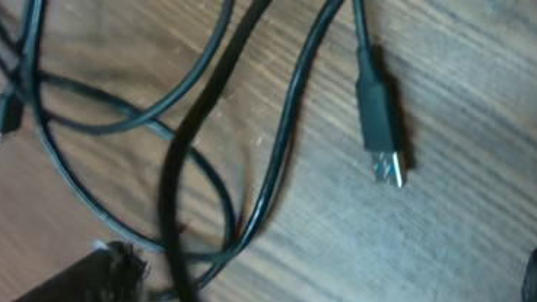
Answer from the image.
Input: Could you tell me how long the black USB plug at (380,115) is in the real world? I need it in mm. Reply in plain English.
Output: close to 48 mm
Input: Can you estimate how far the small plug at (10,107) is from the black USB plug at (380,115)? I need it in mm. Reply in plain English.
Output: Looks like 210 mm.
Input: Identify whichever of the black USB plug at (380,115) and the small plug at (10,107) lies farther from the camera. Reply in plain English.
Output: Probably the small plug.
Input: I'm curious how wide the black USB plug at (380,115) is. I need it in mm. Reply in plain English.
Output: Probably around 13 mm.
